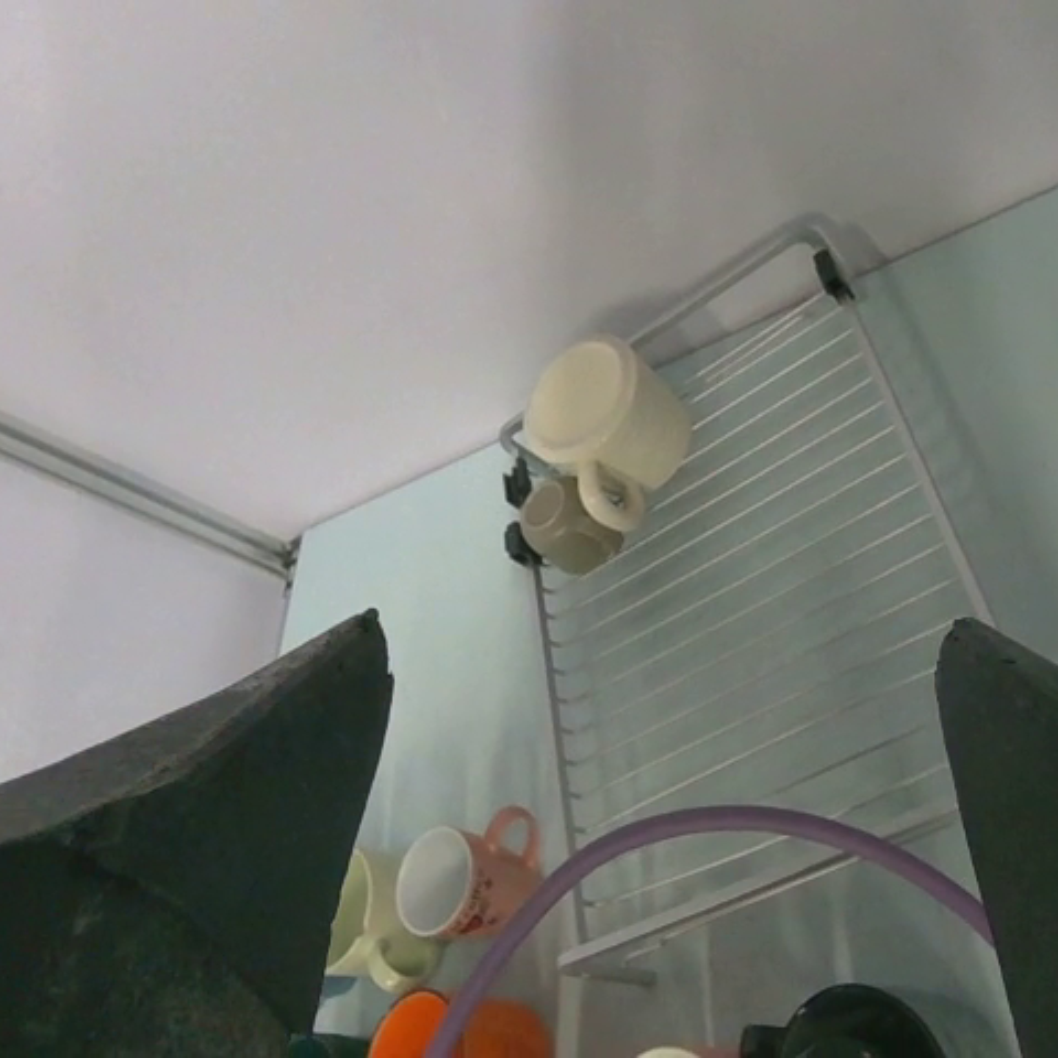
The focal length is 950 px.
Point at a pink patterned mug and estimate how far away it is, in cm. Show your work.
Location: (466, 876)
Edge pixels: (397, 880), (537, 868)
Size in pixels = sqrt((537 - 397)**2 + (880 - 868)**2) = 141 px
Physical size ~ 9.5 cm
Depth = focal length * physical size / size in pixels = 950 * 9.5 / 141 = 64.0 cm
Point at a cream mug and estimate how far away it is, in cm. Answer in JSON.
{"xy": [373, 948], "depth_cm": 63.8}
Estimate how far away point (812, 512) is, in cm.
68.0
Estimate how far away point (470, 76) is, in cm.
60.0
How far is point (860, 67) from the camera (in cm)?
60.2
